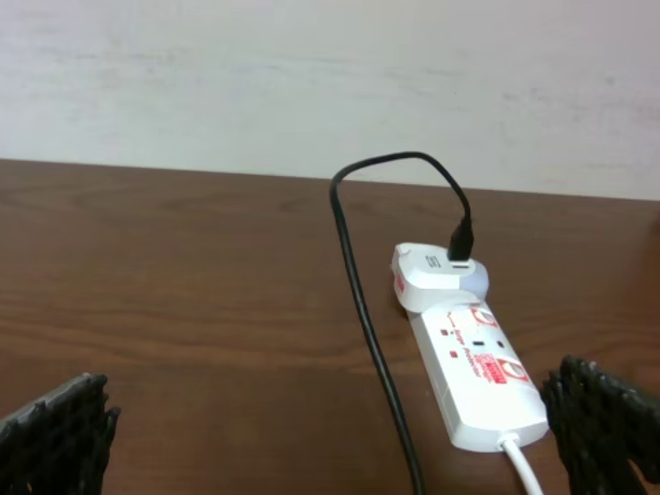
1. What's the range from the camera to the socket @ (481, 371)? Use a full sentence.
Along the camera's viewing axis, the socket @ (481, 371) is 29.5 cm out.
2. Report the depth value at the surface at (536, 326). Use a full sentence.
The range from the camera to the surface at (536, 326) is 38.4 cm.
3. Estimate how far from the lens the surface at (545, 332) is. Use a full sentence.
The depth of the surface at (545, 332) is 38.0 cm.
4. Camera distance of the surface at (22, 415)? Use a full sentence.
The surface at (22, 415) has a depth from the camera of 7.3 cm.
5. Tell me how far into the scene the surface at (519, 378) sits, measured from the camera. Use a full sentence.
Measured from the camera, the surface at (519, 378) is 29.2 cm away.
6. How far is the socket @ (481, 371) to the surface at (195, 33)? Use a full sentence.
The segment joining the socket @ (481, 371) and the surface at (195, 33) has a length of 46.7 cm.
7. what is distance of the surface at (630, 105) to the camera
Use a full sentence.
From the lens, the surface at (630, 105) is about 57.9 cm away.
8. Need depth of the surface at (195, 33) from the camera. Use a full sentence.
In camera coordinates, the surface at (195, 33) has a depth of 50.8 cm.
